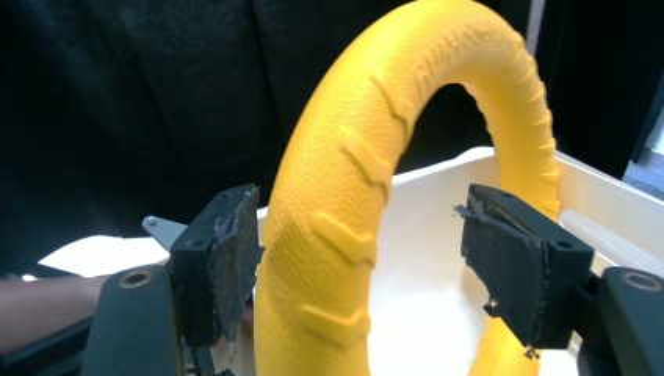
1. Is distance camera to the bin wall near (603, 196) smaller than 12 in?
no
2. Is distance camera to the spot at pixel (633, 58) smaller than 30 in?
no
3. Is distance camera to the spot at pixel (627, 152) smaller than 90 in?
yes
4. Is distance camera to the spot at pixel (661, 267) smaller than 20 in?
yes
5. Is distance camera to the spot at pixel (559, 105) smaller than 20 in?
no
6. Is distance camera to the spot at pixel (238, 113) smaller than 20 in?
no
